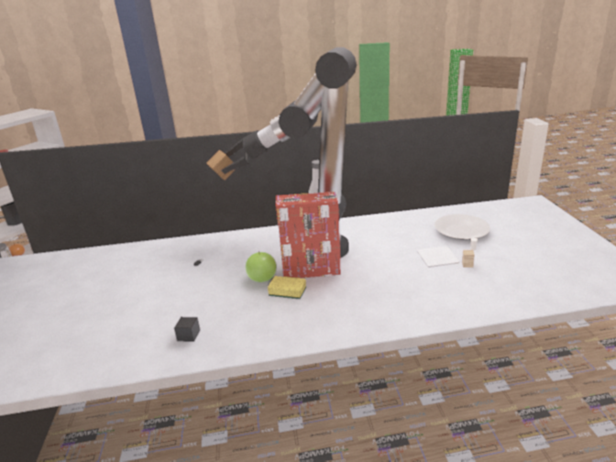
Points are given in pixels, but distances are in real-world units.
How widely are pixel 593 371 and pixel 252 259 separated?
1347 millimetres

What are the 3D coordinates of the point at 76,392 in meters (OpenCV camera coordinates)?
(-0.455, 0.320, 1.000)

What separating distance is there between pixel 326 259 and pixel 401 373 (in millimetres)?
740

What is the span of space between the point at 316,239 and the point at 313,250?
0.03 meters

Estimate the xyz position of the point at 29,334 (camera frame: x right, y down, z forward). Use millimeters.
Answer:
(-641, 238, 1178)

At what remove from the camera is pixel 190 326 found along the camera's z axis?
1091 millimetres

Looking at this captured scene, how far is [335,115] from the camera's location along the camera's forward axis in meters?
1.21

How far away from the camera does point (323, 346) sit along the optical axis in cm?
106.0

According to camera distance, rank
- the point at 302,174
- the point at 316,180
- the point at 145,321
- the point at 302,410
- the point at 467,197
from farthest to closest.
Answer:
1. the point at 467,197
2. the point at 302,174
3. the point at 302,410
4. the point at 316,180
5. the point at 145,321

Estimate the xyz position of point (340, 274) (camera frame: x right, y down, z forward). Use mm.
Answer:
(89, 117, 1309)

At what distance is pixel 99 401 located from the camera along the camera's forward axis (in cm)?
178.9

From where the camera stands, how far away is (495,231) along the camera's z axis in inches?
57.85

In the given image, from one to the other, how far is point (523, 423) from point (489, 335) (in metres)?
0.44

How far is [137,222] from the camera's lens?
1.78 m

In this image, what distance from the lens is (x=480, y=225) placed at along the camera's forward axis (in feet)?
4.87

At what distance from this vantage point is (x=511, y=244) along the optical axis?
1393 millimetres

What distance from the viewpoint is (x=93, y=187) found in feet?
5.59

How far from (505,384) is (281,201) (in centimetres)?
110.0

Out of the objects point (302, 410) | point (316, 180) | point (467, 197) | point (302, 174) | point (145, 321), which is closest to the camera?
point (145, 321)

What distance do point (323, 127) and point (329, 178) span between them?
134 mm

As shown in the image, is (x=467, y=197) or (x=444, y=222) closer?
(x=444, y=222)

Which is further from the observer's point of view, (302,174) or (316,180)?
(302,174)

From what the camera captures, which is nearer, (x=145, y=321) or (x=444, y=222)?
(x=145, y=321)
